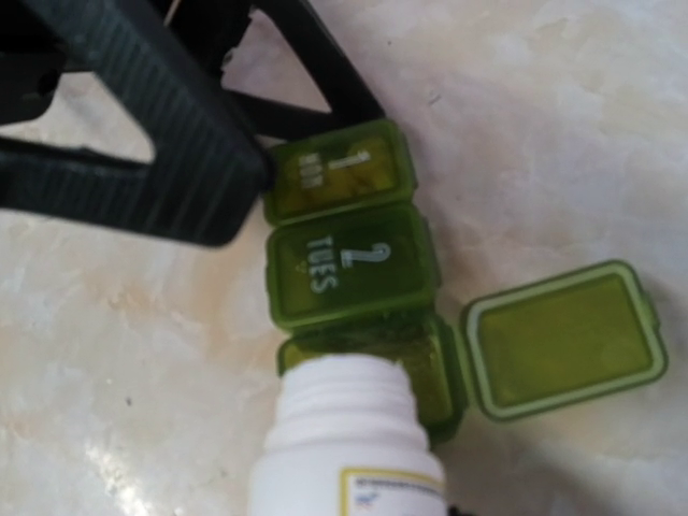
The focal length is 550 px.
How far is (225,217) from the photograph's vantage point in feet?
0.24

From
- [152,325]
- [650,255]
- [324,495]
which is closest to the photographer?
[324,495]

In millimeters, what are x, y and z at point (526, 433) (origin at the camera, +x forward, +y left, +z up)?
(126, -46, -43)

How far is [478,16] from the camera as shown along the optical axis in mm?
197

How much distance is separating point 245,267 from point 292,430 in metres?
0.09

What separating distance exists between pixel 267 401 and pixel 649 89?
6.17 inches

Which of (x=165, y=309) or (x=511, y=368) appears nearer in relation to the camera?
(x=511, y=368)

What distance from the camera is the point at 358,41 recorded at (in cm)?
20.5

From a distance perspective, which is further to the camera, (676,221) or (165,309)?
(165,309)

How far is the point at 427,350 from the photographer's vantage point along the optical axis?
12.0 centimetres

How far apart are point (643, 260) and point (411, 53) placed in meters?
0.11

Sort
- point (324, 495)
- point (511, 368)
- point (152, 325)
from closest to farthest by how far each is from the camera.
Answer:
point (324, 495) < point (511, 368) < point (152, 325)

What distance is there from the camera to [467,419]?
0.430 ft

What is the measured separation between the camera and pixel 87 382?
161 mm

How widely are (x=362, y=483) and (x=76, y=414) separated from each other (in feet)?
0.39

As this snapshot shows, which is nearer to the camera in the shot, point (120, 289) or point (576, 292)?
point (576, 292)

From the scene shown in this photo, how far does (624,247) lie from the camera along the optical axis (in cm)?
14.1

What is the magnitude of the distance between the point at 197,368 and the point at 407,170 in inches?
3.22

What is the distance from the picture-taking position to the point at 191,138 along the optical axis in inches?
2.77

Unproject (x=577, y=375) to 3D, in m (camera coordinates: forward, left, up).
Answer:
(0.107, -0.050, -0.024)

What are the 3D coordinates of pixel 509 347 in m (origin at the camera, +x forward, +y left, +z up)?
(0.115, -0.037, -0.019)

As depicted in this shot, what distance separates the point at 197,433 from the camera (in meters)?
0.14

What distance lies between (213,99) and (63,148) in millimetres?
27
